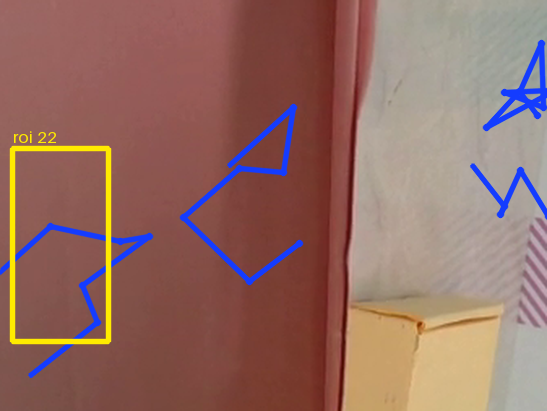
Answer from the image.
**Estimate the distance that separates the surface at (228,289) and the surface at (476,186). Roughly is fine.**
32cm

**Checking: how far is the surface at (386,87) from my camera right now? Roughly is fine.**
30cm

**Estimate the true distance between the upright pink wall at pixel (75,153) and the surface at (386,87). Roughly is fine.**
21cm

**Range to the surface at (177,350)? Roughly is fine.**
12cm

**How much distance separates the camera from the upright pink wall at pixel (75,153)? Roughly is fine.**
12cm

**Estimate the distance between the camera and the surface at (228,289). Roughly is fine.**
11cm

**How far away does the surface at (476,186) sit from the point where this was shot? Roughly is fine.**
40cm

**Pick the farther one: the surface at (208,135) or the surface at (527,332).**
the surface at (527,332)

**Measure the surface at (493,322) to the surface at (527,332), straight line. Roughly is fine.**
20cm

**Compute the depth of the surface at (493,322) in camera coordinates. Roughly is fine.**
33cm

